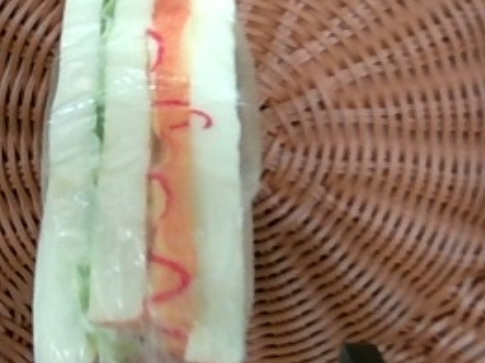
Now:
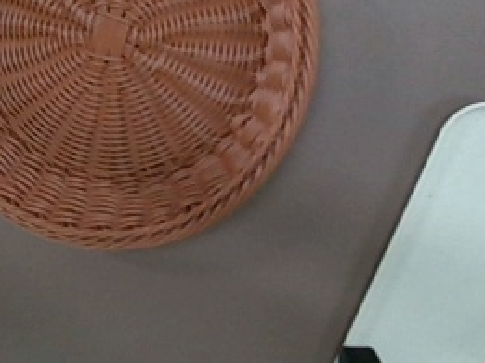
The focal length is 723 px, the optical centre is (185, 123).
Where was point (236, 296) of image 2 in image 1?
out of view
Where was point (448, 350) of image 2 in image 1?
out of view
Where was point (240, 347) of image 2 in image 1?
out of view
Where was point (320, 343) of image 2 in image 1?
out of view
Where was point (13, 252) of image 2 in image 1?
out of view
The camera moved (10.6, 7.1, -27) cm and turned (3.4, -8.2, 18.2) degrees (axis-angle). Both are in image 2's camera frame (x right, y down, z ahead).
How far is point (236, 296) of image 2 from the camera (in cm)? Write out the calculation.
In image 1: out of view, so can't triangulate
Depth by eye: about 55.6 cm
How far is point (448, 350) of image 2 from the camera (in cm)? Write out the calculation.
In image 1: out of view, so can't triangulate
Depth by eye: about 53.6 cm
